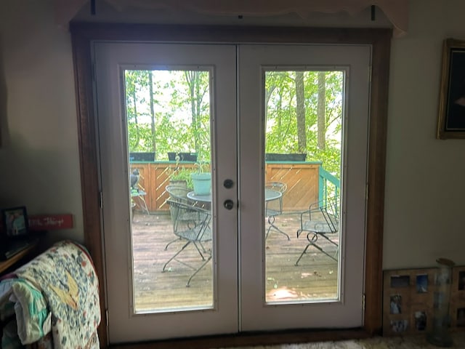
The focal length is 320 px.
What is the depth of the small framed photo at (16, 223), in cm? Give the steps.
Edge pixels: (14, 207), (14, 236)
True size ≈ 15.1 cm
Apparent size = 236 - 207 = 29 px
Depth = focal length · true size / apparent size = 320 · 15.1 / 29 = 166.6 cm
